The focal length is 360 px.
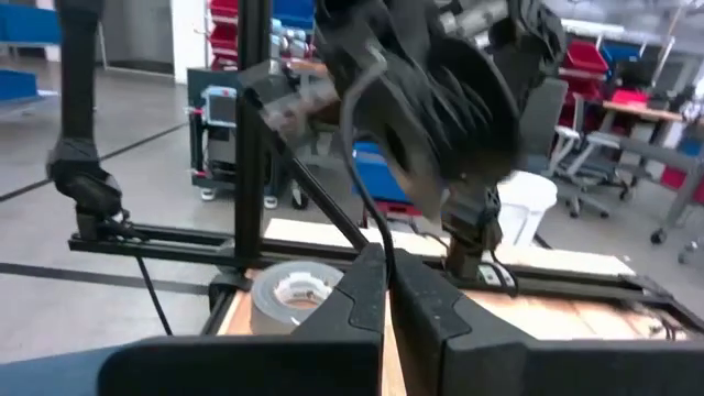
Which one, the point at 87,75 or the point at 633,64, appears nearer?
the point at 87,75

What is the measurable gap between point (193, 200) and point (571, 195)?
3.29m

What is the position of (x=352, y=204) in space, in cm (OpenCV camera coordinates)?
(-0.8, 2.8, 265.4)

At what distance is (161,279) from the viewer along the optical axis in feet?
5.38

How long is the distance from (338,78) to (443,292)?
6.45 inches

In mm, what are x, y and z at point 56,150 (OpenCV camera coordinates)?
(-421, -71, 500)

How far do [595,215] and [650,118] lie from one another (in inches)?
40.06

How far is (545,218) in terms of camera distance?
3032mm

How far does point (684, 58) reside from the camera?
3.94 m

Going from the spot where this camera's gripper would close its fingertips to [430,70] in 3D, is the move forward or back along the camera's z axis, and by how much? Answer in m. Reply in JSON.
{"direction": "forward", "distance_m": 0.055}

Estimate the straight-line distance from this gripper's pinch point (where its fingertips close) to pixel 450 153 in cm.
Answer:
7.4

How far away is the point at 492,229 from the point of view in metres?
0.56

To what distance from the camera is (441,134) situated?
0.526 feet

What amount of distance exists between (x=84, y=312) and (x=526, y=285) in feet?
5.31

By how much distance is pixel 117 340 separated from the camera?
1309 millimetres

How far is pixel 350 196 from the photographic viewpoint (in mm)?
2758

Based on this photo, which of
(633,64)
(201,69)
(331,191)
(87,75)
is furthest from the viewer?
(633,64)

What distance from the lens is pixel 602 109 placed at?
3.61 m

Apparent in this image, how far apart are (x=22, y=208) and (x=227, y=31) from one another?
251.6 centimetres

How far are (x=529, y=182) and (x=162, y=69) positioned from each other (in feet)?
18.23

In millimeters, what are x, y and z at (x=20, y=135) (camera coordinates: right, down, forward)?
(-2971, -574, 3147)

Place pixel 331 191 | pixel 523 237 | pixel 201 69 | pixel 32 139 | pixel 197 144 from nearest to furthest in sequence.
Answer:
pixel 523 237 < pixel 201 69 < pixel 197 144 < pixel 331 191 < pixel 32 139

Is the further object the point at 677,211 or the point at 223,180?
the point at 677,211

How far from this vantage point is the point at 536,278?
0.64 meters

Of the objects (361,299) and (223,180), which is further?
(223,180)

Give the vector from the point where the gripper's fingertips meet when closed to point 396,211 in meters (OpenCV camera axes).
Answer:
(0.241, 0.049, 1.983)

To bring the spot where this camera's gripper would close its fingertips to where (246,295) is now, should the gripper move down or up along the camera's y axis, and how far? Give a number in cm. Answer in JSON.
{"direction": "down", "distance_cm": 11.8}
